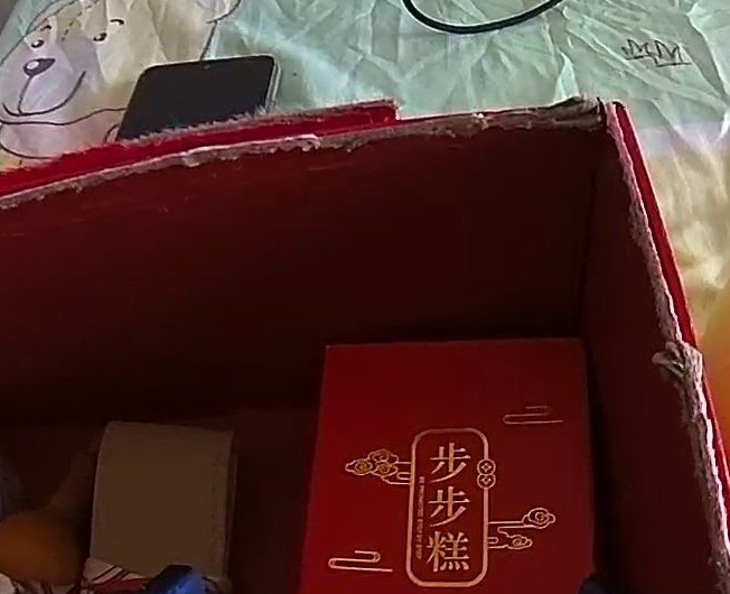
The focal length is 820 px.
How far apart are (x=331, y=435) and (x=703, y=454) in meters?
0.13

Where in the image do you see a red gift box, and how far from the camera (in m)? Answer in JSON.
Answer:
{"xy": [448, 547], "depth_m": 0.221}

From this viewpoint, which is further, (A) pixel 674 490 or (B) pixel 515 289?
(B) pixel 515 289

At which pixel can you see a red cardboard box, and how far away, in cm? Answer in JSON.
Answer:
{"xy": [672, 368], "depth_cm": 14.7}

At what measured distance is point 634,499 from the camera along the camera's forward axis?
195mm

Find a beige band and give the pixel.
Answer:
(168, 491)

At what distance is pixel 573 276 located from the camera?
24.1 centimetres

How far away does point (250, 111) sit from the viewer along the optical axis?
0.39m

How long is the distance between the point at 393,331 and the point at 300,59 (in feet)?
0.68

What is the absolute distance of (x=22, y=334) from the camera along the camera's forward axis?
0.26 m

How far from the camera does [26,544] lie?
24.4cm

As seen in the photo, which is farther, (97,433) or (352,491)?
(97,433)

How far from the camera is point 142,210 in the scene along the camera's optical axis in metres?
0.21

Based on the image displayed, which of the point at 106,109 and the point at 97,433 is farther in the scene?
the point at 106,109

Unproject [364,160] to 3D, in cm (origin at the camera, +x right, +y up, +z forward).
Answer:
(0.0, 3.3, 20.2)

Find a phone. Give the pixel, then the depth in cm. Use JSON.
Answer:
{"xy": [202, 93], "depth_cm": 40.1}

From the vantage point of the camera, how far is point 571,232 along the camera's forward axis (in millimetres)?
226

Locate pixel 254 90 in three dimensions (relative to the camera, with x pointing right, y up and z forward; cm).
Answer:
(-5.3, 10.1, 39.6)

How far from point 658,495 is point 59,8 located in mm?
480

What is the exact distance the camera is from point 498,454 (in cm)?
23.5

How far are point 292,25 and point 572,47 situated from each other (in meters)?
0.15
